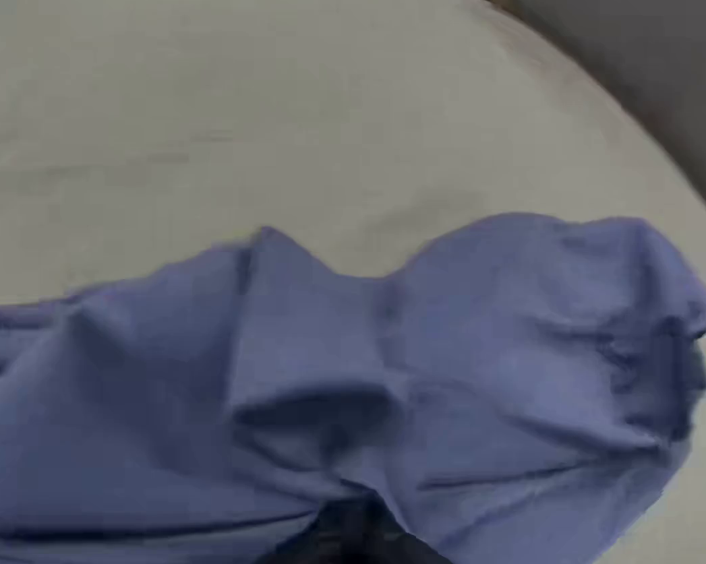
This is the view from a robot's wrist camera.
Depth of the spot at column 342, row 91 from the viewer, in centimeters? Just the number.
29.4

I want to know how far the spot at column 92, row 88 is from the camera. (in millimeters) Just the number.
237

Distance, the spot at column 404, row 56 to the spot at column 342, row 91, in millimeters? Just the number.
149

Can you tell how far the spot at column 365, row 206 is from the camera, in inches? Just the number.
8.5

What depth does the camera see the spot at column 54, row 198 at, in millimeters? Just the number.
168

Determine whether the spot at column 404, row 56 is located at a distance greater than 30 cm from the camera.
Yes.

